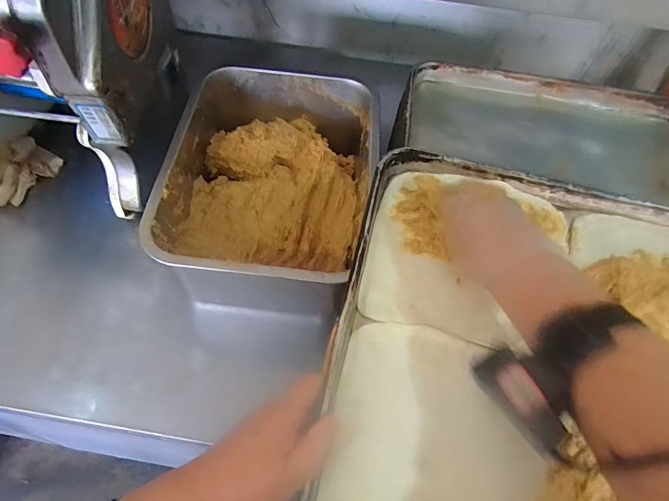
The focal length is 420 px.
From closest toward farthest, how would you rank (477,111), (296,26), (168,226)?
1. (168,226)
2. (477,111)
3. (296,26)

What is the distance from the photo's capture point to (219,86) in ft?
2.001

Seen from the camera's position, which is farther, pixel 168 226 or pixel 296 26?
pixel 296 26

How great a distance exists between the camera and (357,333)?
1.226 feet

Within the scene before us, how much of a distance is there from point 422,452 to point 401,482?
0.029m

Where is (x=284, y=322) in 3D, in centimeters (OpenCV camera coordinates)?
(-7.0, 9.8, 57.2)

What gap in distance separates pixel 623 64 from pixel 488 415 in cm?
88.7

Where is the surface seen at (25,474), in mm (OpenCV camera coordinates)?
(-856, 621, 1102)

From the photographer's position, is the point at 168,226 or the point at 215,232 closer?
the point at 168,226

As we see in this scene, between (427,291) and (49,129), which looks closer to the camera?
(427,291)

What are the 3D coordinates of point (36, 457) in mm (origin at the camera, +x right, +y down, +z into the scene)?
(-832, 578, 1111)

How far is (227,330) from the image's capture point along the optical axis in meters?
0.555

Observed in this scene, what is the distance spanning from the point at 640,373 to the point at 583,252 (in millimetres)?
219

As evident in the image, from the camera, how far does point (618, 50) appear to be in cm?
88.6

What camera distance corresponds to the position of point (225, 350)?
1.787 feet

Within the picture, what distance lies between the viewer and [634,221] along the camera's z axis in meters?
0.479

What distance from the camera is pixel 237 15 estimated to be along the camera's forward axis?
0.890 meters

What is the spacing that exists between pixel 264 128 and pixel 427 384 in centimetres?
41.8

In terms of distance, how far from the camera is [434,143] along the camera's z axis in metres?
0.570

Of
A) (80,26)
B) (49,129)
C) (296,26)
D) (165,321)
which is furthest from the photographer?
(296,26)

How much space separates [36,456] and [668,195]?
1506 millimetres

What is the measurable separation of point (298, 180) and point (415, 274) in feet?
0.850

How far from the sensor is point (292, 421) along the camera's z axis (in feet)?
0.969
